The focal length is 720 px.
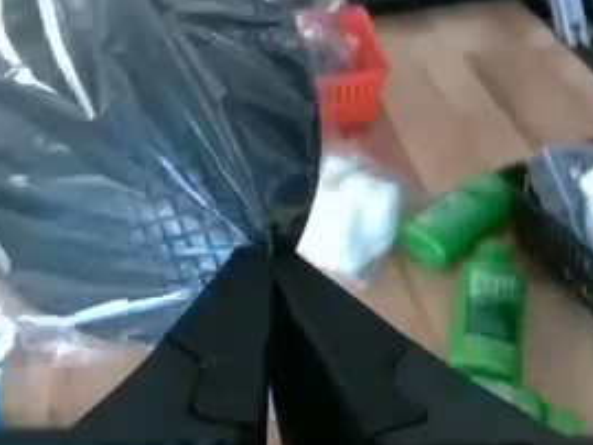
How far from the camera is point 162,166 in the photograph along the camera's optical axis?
0.393ft

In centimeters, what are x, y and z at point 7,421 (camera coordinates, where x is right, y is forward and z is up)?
(-16.5, 39.8, -11.4)

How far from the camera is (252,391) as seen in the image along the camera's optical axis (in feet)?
0.215

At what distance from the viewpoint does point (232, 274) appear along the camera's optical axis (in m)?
0.094

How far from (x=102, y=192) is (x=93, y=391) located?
1.058 ft

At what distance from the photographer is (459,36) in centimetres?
70.7

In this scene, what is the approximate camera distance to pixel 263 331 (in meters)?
0.078

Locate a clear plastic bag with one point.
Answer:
(124, 100)

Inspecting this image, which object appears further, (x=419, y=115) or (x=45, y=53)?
(x=419, y=115)

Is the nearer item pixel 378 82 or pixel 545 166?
pixel 545 166

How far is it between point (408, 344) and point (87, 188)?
68 millimetres

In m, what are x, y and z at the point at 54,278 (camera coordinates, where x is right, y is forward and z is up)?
(-0.044, 0.125, -0.010)

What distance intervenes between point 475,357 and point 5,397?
267mm

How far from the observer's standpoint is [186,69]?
0.120m

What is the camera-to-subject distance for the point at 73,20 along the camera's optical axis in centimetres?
12.1

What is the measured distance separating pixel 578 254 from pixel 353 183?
14.3 cm

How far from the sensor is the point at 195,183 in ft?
0.392

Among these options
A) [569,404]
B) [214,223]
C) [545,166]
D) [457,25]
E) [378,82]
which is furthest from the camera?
[457,25]
